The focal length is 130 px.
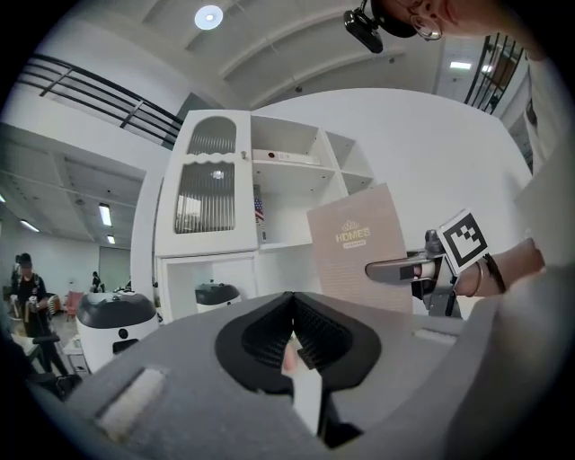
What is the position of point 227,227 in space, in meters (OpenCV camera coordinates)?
(-0.176, -0.002, 0.374)

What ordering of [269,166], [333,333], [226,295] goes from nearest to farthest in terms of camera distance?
[333,333] → [269,166] → [226,295]

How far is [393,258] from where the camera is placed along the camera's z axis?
189mm

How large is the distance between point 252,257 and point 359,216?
0.306m

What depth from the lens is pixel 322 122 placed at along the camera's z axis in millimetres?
1002

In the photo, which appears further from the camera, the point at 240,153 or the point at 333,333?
the point at 240,153

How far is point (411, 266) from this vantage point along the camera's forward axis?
153 mm

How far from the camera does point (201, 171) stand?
392mm

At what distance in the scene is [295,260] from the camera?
42.56 inches

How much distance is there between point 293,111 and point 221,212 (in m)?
1.626

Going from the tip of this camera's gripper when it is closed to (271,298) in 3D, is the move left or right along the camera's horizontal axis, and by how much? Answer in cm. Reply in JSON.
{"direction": "left", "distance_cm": 2.1}

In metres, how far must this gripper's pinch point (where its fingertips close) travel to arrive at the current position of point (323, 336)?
0.045

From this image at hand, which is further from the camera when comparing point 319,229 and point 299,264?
point 299,264

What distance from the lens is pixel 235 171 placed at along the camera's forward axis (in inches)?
16.52

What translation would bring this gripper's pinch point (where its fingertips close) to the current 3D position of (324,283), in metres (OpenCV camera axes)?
(0.072, 0.069, 0.173)

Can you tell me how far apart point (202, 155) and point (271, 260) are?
999mm

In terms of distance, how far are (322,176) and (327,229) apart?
440 mm

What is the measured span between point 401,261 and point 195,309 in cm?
66.7

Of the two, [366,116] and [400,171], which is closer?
[400,171]

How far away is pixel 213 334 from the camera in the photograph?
5.1 centimetres

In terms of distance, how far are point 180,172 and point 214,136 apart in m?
0.209

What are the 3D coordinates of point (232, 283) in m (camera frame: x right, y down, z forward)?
(-0.642, 0.630, 1.420)

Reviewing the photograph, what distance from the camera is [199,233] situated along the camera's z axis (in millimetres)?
339

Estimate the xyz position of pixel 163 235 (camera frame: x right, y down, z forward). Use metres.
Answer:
(-0.351, 0.021, 0.300)

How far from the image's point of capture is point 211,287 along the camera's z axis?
102.5cm

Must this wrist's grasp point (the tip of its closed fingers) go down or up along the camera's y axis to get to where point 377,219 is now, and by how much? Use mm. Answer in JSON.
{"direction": "up", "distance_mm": 69}

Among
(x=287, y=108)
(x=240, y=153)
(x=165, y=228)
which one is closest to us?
(x=165, y=228)
